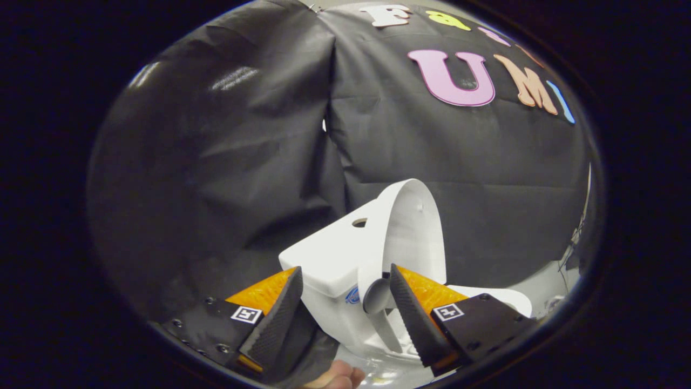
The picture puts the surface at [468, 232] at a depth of 55 centimeters.
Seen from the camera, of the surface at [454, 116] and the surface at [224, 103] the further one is the surface at [454, 116].
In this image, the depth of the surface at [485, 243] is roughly 53 centimeters.
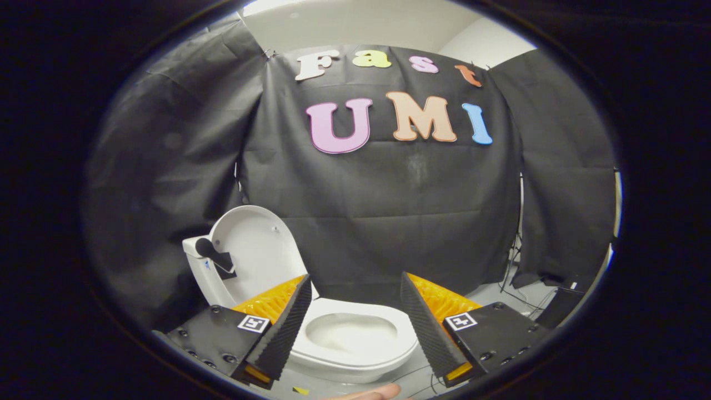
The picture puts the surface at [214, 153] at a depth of 49 centimeters.
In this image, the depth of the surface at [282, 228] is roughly 55 centimeters.
